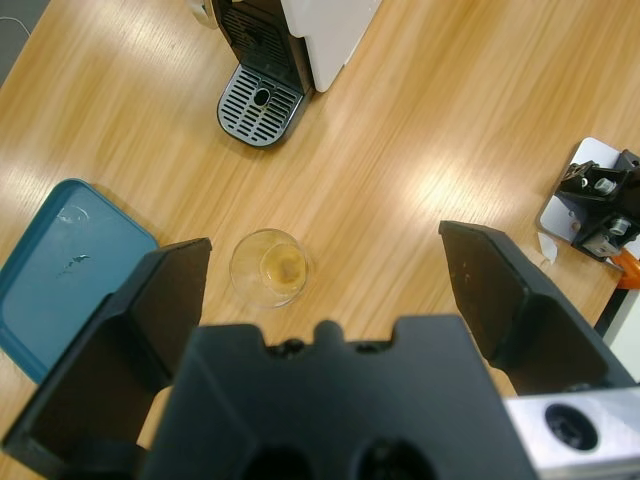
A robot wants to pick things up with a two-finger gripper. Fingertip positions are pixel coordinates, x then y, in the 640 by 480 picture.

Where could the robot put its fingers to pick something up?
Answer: [[227, 271], [307, 236]]

